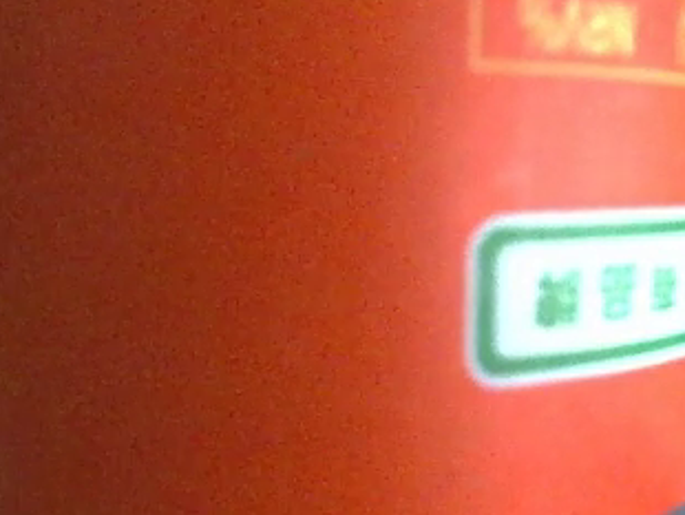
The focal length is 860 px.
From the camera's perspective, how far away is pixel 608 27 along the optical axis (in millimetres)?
54

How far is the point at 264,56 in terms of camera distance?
4.6 centimetres

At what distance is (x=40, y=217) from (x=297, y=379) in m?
0.02

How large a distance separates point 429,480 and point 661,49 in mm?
30

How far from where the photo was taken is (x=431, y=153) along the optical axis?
4.8 centimetres

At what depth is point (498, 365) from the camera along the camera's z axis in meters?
0.05

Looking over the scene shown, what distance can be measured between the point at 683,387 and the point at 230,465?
1.28 inches

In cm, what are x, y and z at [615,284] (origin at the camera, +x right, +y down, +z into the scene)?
(1.7, 0.2, 5.4)

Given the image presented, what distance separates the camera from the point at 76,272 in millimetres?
47

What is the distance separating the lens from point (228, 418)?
0.05 m

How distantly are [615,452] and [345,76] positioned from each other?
0.096ft

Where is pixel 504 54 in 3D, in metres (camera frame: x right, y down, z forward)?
(0.009, -0.011, 0.049)

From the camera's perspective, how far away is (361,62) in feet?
0.15

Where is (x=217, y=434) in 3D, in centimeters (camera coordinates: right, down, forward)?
(-0.7, 1.0, 4.7)

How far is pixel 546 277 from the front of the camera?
5.1cm

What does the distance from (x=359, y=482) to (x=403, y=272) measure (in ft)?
0.04

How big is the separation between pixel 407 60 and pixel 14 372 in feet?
0.09

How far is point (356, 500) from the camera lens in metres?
0.05
